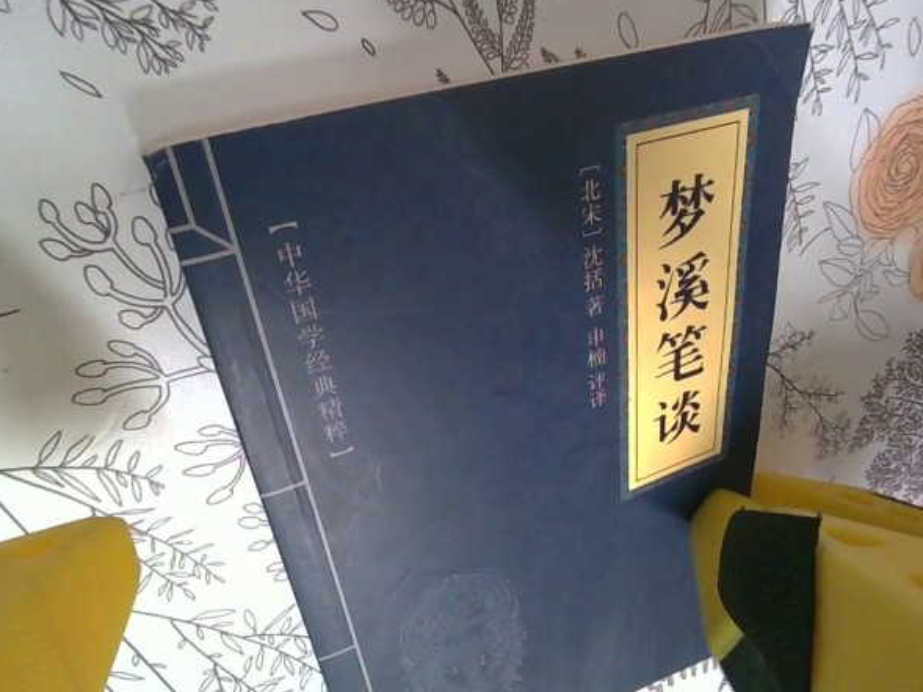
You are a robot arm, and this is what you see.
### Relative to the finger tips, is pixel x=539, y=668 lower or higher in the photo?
lower

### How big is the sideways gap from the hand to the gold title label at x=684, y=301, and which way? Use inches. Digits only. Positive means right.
2.2

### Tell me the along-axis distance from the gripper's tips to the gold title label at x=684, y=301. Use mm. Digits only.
57

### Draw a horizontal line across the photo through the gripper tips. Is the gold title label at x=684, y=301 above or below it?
above

